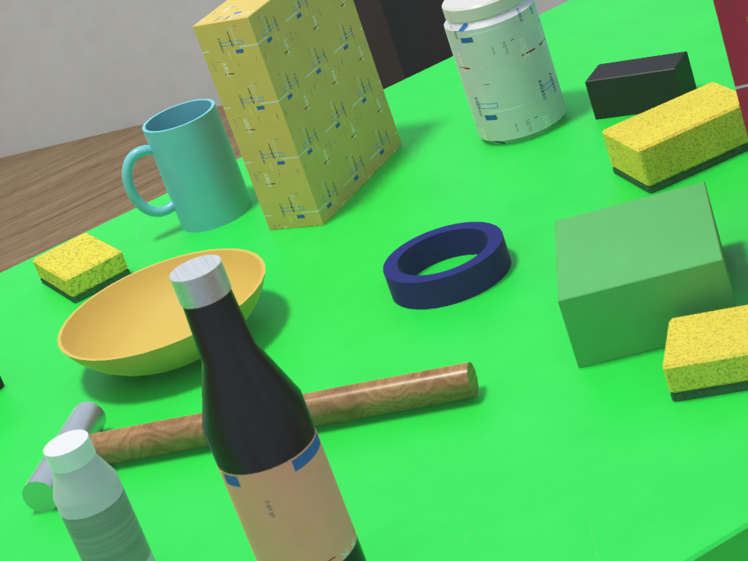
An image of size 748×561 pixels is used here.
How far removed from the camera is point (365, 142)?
168.8 cm

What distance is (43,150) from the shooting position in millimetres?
4759

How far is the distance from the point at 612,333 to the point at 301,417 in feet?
0.974

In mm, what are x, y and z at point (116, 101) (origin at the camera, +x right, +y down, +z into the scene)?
(-668, -464, 4670)

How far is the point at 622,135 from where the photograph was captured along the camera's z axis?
1.476 metres

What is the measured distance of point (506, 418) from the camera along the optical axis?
1205mm

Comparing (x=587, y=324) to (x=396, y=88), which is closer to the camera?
(x=587, y=324)

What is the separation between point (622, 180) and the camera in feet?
4.919

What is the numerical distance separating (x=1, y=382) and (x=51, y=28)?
3.217 meters

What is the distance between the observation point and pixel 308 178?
1.606 metres

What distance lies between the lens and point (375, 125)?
170.5cm

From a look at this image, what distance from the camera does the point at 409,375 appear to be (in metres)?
1.248

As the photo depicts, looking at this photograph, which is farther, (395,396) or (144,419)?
(144,419)

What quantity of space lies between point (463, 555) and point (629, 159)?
498 millimetres

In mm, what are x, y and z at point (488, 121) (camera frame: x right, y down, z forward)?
(105, -145, 1651)

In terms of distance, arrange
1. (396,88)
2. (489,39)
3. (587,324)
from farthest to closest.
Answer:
(396,88) > (489,39) > (587,324)

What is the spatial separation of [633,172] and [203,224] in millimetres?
442

